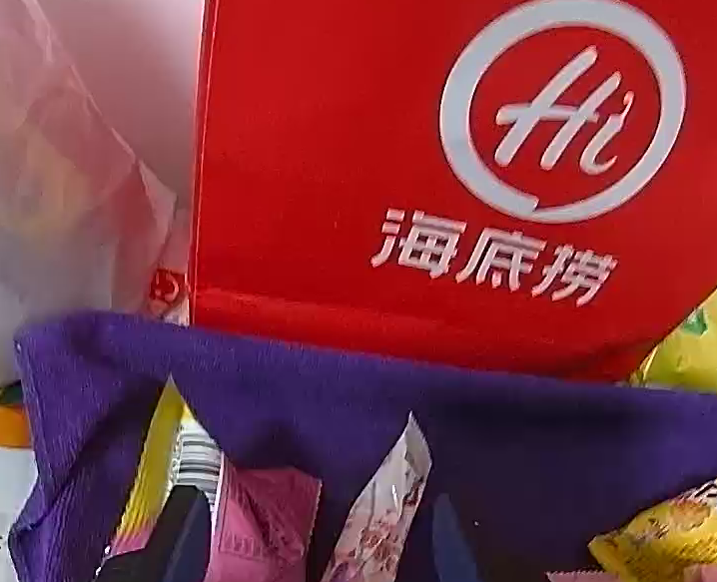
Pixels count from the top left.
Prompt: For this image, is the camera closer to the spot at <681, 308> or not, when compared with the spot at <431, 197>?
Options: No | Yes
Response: No

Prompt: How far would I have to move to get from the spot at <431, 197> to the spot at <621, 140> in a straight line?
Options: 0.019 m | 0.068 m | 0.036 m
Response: 0.068 m

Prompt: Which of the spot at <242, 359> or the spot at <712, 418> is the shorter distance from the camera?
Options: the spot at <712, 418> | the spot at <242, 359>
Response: the spot at <242, 359>

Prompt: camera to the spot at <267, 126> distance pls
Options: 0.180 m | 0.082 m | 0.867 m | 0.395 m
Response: 0.180 m

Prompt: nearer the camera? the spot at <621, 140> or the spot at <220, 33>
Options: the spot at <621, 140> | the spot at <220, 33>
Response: the spot at <220, 33>

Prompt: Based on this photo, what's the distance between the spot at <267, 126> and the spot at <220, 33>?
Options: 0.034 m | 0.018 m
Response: 0.034 m

